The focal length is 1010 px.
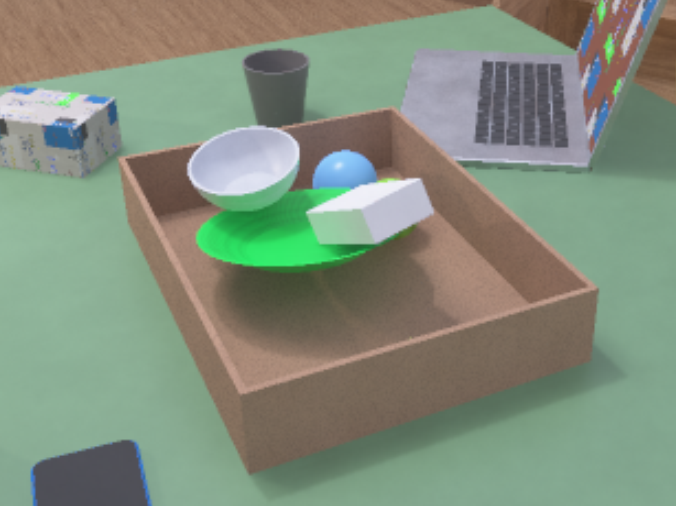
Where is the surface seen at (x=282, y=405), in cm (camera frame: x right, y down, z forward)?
(-3.8, 10.9, 73.5)

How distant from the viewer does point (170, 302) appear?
0.921 m

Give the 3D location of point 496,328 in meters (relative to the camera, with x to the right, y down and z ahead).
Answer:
(0.123, 0.059, 0.781)

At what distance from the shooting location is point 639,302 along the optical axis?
0.913m

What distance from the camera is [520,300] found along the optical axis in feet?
3.017

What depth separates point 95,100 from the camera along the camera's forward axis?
1188mm

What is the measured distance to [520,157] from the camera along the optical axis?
114.4 cm

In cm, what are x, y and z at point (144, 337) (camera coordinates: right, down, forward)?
(-16.5, 7.3, 90.3)

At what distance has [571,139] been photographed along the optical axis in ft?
3.870

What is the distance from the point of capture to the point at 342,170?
3.354 feet

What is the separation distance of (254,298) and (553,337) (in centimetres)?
28.3

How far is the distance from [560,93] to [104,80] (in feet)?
2.004

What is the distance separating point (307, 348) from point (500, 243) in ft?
0.689

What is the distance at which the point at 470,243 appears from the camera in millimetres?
1003

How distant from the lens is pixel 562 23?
2.309m
